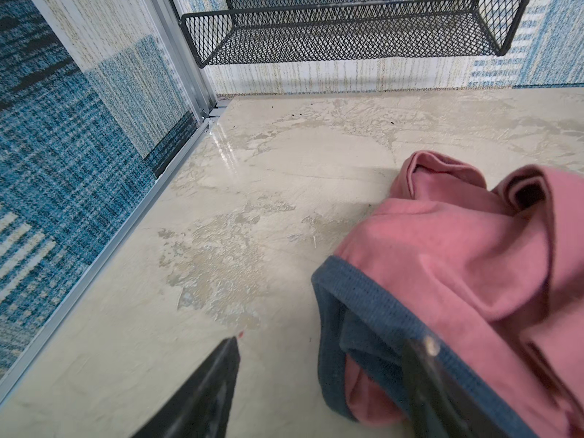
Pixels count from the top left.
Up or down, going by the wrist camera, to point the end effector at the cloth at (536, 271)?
up
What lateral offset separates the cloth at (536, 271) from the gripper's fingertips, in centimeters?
8.5 cm to the right
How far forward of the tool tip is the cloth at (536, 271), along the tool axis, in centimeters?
1.3 cm
